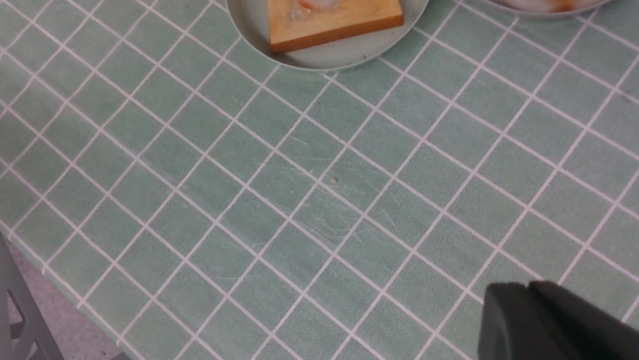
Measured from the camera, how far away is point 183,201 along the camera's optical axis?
454mm

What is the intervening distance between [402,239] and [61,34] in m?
0.40

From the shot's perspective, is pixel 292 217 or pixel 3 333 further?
pixel 3 333

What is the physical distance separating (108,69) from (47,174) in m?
0.12

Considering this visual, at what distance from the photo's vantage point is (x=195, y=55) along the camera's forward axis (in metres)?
0.50

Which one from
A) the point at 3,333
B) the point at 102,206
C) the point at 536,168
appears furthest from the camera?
the point at 3,333

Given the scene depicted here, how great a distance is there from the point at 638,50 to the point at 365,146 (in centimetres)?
23.3

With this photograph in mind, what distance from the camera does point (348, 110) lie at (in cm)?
45.4

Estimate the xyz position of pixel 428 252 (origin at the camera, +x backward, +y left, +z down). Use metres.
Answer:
(-0.407, -0.086, 0.057)

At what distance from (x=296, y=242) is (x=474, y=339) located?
0.16 meters

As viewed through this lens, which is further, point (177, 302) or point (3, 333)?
point (3, 333)

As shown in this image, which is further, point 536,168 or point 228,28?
point 228,28

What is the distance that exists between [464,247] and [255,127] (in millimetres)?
205

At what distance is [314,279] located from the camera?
41.5cm

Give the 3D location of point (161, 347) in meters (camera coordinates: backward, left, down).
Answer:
(-0.418, 0.128, 0.136)

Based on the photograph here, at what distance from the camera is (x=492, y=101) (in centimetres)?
43.6

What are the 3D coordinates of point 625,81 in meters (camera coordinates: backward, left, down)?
(-0.424, -0.245, -0.079)

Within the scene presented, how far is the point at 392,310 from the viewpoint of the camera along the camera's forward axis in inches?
15.68

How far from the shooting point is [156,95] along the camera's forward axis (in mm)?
490

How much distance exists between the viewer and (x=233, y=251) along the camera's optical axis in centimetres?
43.2

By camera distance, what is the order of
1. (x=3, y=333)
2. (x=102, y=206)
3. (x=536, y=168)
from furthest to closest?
(x=3, y=333)
(x=102, y=206)
(x=536, y=168)

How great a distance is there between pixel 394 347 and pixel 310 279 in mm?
83

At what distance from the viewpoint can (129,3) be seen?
0.53m
